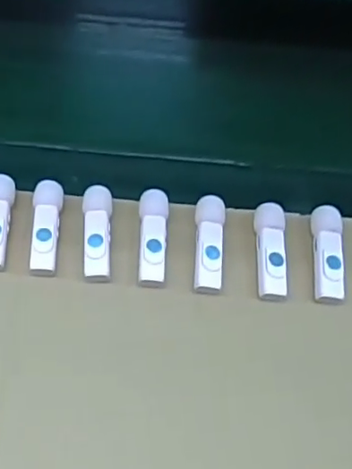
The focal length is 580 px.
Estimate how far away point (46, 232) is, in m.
0.365
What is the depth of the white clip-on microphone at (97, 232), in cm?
37.1
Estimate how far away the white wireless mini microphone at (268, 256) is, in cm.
36.8
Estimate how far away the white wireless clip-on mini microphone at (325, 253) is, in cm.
36.7
